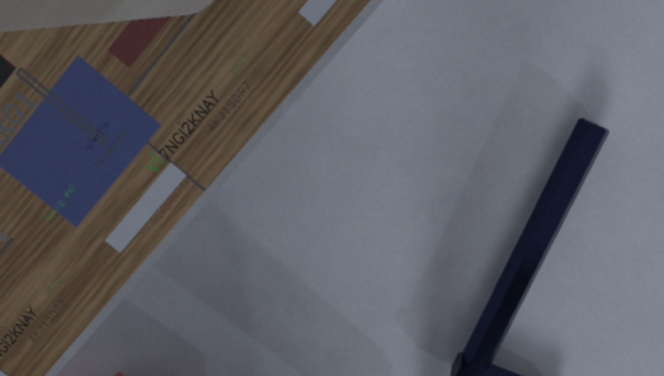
What distance separates the hex key at <522, 277> from the camera?
1: 15.3 centimeters
2: 21.8 centimeters
Answer:
1: 15.3 centimeters
distance from camera to the surface at <80, 65>?
1: 43.7 centimeters
2: 180.2 centimeters
3: 21.5 centimeters
4: 88.7 centimeters
Answer:
4: 88.7 centimeters
Check: the surface at <210, 217> nearer than 30 centimeters to camera?
1: No
2: Yes
Answer:
2: Yes
Which is nearer to us in this shot, the surface at <310, 366> or the surface at <239, 20>?
1: the surface at <239, 20>
2: the surface at <310, 366>
Answer:
2: the surface at <310, 366>
Measured from the camera, is the surface at <556, 169> farther than the surface at <197, 175>?
1: Yes
2: No
Answer:
2: No
